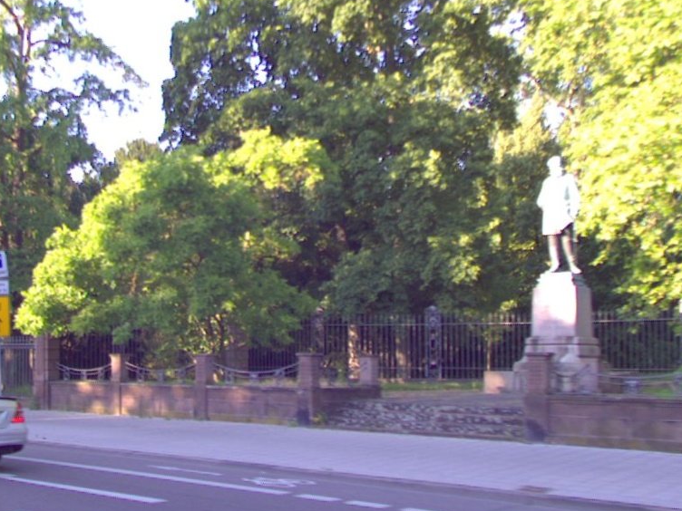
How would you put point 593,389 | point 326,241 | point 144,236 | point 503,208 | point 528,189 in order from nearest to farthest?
1. point 593,389
2. point 144,236
3. point 503,208
4. point 326,241
5. point 528,189

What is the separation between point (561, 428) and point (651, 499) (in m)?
5.08

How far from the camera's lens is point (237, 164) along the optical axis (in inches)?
885

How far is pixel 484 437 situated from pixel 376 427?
7.96 ft

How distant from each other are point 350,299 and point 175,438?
20116mm

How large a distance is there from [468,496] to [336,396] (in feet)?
26.8

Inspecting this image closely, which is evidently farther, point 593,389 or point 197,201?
point 197,201

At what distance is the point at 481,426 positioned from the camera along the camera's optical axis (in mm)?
16573

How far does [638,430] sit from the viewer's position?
1462 centimetres

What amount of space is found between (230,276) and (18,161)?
40.0 ft

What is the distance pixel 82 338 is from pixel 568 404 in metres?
11.5

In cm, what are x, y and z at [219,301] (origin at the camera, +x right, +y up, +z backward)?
(-270, -98, -1986)

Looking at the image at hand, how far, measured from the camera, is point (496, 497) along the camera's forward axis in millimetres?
10729

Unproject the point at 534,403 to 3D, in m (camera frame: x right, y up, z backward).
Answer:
(3.77, -2.88, -18.53)

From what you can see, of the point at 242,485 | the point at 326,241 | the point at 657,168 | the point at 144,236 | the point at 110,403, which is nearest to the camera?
the point at 242,485

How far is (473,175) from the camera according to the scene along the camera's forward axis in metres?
34.2

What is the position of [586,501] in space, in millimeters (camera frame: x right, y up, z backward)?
(2621, -2617, -10161)

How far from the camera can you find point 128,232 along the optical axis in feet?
75.8

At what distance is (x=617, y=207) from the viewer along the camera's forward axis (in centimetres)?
2749

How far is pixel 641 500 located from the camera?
10027 millimetres

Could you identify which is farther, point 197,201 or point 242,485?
point 197,201

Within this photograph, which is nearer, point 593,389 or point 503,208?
point 593,389

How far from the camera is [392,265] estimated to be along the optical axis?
110 ft
